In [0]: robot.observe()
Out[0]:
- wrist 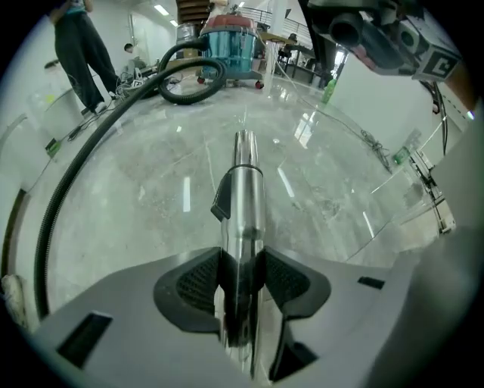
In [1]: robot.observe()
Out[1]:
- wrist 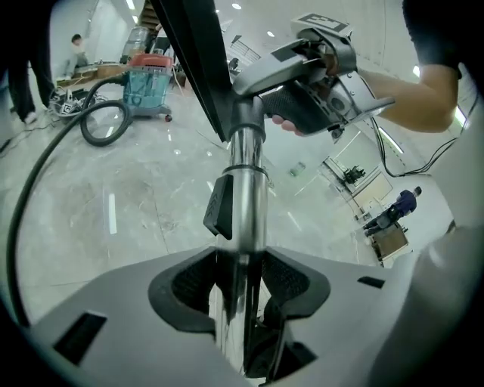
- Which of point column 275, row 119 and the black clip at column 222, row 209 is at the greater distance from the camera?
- Point column 275, row 119
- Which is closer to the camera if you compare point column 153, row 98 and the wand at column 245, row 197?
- The wand at column 245, row 197
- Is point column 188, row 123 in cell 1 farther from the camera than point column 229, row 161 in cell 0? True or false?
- True
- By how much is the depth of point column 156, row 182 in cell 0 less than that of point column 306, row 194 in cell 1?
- 81.2 cm
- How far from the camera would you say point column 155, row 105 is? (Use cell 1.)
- 53.7 cm
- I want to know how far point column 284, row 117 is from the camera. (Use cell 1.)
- 13.0 cm
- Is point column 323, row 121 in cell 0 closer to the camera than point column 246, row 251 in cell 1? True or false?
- False
